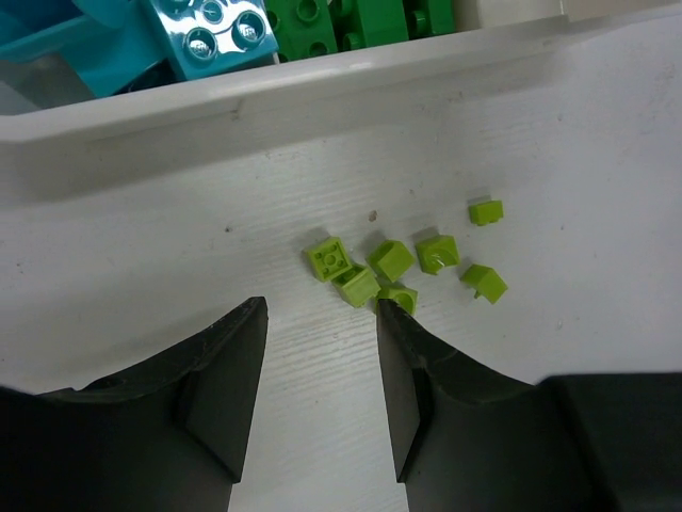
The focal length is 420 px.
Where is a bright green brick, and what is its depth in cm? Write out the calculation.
Pixel: (482, 277)
Opposite edges: (469, 268), (498, 297)
Span in pixels = √((498 - 469)² + (297 - 268)²) = 41 px
Real span ≈ 2.2 cm
Depth = focal length · real span / span in pixels = 420 · 2.2 / 41 = 22.5 cm
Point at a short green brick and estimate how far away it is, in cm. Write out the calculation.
Pixel: (330, 260)
Opposite edges: (312, 268), (345, 251)
Span in pixels = √((345 - 312)² + (268 - 251)²) = 37 px
Real span ≈ 1.7 cm
Depth = focal length · real span / span in pixels = 420 · 1.7 / 37 = 19.3 cm
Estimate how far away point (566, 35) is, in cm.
16.6
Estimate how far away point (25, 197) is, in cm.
16.0
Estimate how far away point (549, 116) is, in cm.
23.6
